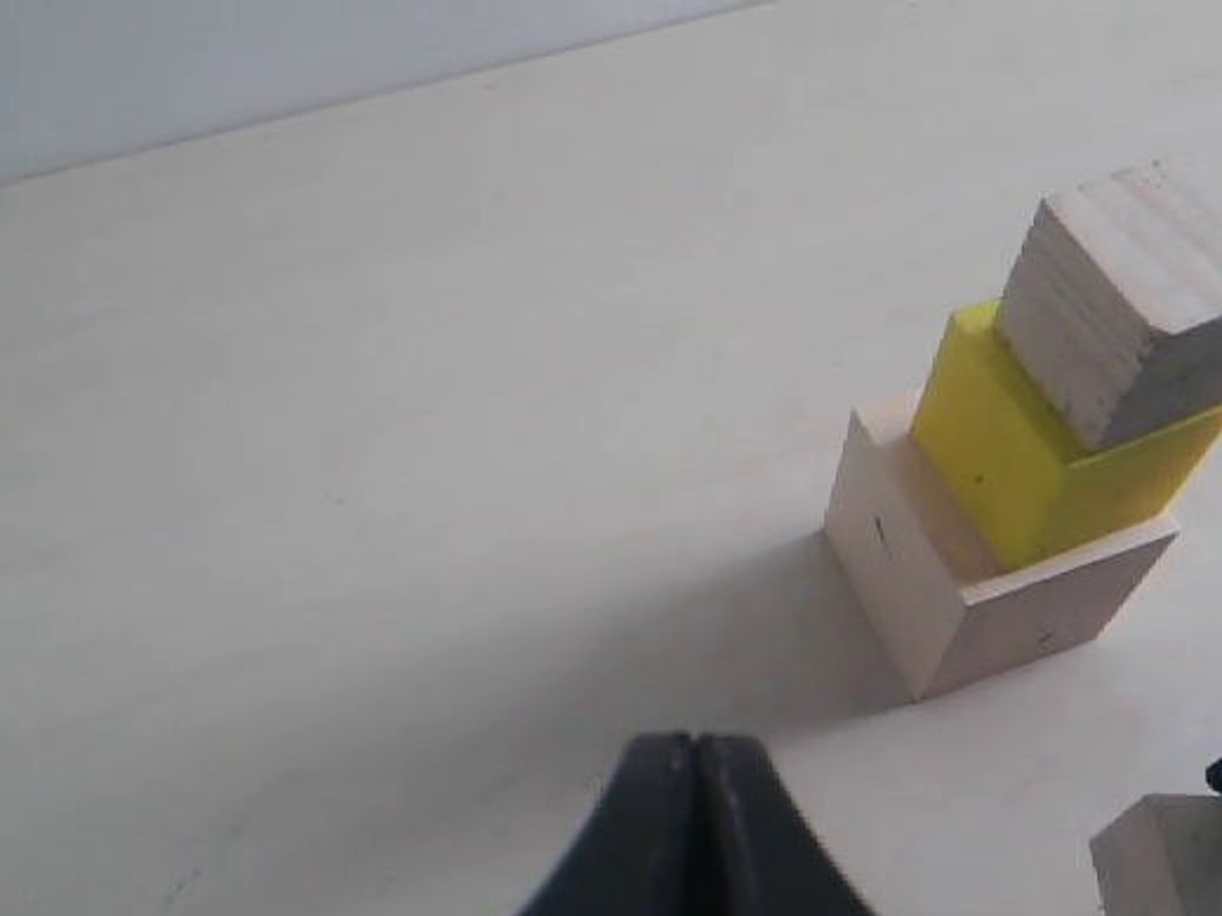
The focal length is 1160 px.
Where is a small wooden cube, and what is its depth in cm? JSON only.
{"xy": [957, 618], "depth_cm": 36.6}
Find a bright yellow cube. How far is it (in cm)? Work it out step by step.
Location: (1034, 488)
Edges: (922, 402), (1165, 503)
Span in the image = √((1165 - 922)² + (503 - 402)²) = 263 px
Physical span ≈ 8.0 cm
Distance = focal length × physical span / span in the image = 1160 × 8.0 / 263 = 35.3 cm
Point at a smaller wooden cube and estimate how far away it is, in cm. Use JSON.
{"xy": [1192, 870], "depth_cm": 29.4}
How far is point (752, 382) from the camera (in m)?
0.50
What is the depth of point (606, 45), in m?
0.61
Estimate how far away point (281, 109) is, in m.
0.57
